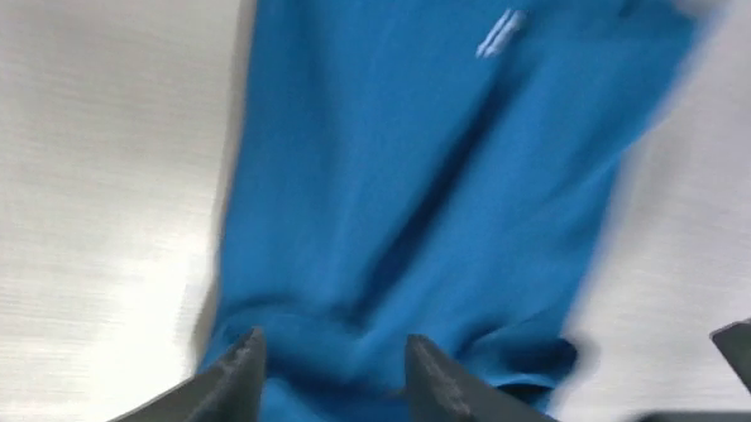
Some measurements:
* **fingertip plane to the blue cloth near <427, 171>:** 11.2 cm
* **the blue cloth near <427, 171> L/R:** Right
